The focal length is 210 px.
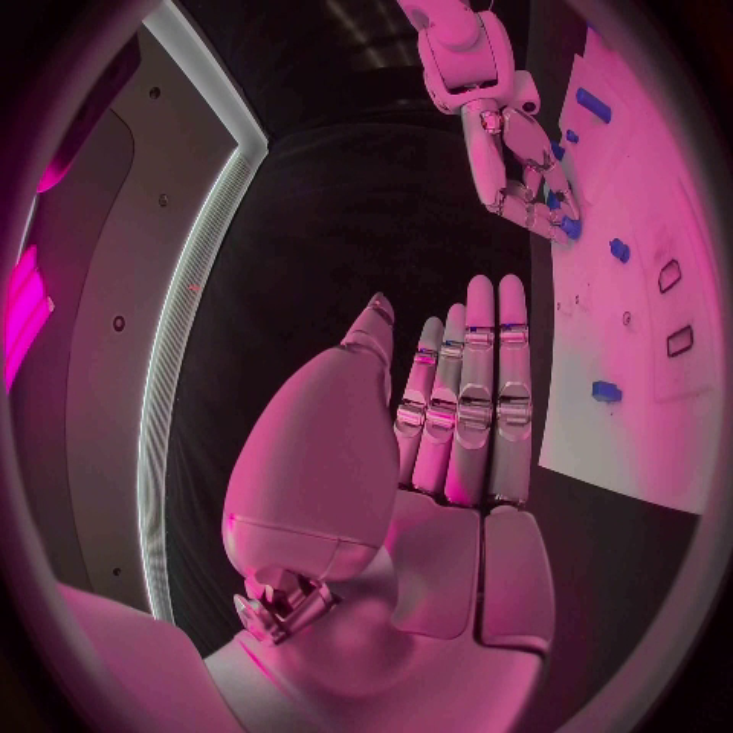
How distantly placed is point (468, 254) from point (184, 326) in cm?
158.8

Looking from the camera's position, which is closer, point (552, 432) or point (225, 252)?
point (552, 432)

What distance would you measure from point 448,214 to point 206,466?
4.590 ft

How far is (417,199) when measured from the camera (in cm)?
67.8

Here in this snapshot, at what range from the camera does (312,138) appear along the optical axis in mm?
1013

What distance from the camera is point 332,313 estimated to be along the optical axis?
70.8 cm

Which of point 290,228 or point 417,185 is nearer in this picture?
point 417,185

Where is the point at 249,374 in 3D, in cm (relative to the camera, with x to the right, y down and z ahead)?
(-51.5, 3.0, 79.9)

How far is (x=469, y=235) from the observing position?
594mm

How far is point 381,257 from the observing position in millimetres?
682

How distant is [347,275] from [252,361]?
491 mm

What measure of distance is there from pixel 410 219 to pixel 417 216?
0.029 metres

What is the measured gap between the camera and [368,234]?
71.6 centimetres

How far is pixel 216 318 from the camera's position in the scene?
97.3 centimetres

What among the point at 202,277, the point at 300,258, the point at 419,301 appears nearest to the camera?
the point at 419,301

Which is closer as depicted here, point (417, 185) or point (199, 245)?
point (417, 185)

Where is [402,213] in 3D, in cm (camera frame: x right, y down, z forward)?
(11.6, -45.2, 68.7)

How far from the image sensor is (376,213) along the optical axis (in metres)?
0.724

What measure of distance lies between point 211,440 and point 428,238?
3.903 ft

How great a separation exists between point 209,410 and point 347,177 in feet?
3.716

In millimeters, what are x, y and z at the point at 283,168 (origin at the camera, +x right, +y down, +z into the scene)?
(-561, -1013, 1037)

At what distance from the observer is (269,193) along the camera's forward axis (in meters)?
1.025

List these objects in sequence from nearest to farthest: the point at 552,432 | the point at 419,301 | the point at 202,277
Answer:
the point at 552,432
the point at 419,301
the point at 202,277
